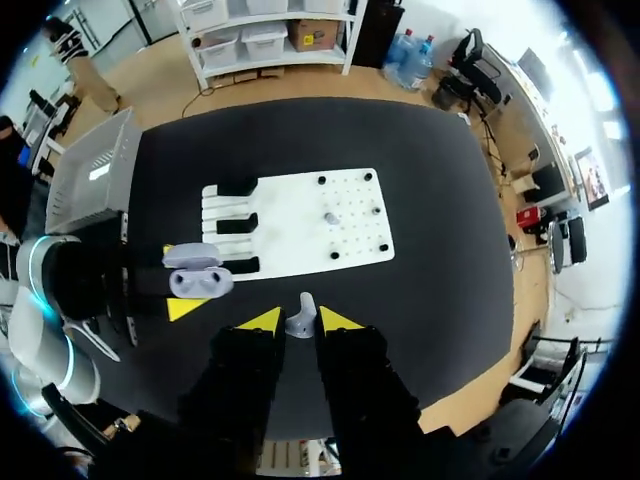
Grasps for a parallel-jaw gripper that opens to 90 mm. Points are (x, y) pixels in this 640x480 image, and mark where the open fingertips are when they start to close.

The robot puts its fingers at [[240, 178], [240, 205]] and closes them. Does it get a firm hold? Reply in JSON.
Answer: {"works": true}

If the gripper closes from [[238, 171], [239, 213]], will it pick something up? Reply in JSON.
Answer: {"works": true}

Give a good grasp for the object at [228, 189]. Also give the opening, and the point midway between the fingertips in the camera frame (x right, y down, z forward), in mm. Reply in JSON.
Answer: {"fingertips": [[239, 176], [241, 207]], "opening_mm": 52, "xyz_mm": [-105, -65, 313]}

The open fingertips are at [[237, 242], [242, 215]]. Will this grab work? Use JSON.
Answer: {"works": true}

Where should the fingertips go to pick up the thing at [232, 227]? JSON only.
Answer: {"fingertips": [[239, 214], [241, 241]]}

